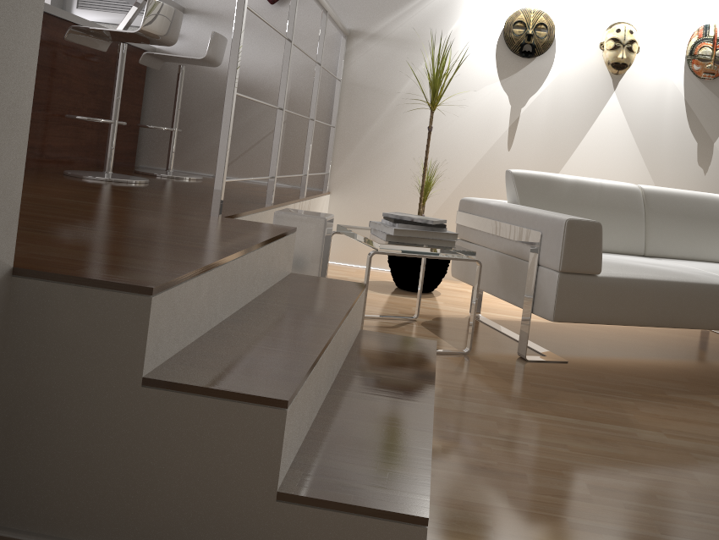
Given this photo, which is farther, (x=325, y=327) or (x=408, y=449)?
(x=325, y=327)

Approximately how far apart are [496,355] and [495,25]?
7.85 ft

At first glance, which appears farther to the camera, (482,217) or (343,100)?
(343,100)

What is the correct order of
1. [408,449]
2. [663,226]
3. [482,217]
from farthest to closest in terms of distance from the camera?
[663,226] > [482,217] > [408,449]

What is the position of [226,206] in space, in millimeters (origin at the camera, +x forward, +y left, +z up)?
(2869, 516, 248)

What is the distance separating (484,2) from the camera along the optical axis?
4.44 m

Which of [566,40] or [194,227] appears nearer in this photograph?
[194,227]

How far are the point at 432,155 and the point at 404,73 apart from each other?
1.80 ft

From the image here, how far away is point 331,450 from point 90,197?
4.95ft

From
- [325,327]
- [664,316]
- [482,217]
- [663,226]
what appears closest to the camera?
[325,327]

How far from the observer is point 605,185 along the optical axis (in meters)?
3.55

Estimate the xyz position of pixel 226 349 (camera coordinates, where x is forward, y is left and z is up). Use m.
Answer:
(1.50, 0.26, -0.15)

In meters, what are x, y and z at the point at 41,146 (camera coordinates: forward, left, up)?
(3.63, 1.57, 0.61)

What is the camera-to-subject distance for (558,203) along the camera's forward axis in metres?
3.43

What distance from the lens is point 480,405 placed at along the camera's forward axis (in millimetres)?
2346

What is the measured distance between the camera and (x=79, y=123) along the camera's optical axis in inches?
156

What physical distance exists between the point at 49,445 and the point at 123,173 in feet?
9.67

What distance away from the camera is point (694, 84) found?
437 cm

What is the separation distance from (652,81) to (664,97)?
0.40ft

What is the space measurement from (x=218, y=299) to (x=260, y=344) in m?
0.16

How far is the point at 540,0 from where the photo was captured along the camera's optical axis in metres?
4.40

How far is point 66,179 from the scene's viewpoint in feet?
10.3

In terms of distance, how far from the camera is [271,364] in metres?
1.44
